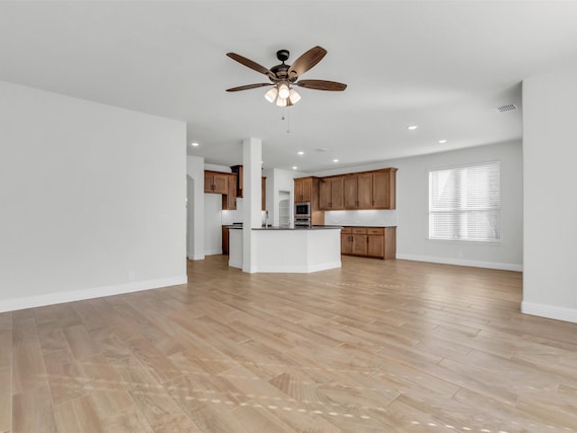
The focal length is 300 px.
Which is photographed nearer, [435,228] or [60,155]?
[60,155]

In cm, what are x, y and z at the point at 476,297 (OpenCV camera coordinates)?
(270, 117, 428)

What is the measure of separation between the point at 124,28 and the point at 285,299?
11.5 feet

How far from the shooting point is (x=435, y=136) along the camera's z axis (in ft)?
20.0

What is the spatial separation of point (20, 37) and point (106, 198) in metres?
2.11

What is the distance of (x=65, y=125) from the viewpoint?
3947mm

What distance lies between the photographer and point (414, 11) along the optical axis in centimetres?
239

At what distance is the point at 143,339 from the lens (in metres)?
2.75

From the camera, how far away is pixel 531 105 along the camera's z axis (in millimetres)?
3553

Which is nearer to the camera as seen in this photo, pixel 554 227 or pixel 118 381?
pixel 118 381

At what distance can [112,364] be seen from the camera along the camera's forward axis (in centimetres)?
227

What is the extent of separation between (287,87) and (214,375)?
267 centimetres

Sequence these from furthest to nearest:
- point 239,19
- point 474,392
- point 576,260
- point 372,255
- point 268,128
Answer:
point 372,255 → point 268,128 → point 576,260 → point 239,19 → point 474,392

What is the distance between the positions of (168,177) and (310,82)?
3.00 metres

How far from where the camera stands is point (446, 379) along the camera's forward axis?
82.3 inches

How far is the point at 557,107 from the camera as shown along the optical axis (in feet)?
11.1

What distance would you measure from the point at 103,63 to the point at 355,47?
8.67ft

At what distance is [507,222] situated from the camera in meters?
6.66

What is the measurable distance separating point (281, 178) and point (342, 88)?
7572 mm

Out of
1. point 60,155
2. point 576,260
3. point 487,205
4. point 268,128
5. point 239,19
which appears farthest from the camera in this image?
point 487,205

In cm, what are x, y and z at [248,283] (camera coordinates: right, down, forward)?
(-68, 116, 510)

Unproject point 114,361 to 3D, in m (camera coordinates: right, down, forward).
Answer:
(-1.38, 1.14, 2.32)

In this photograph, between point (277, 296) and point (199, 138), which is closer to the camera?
point (277, 296)
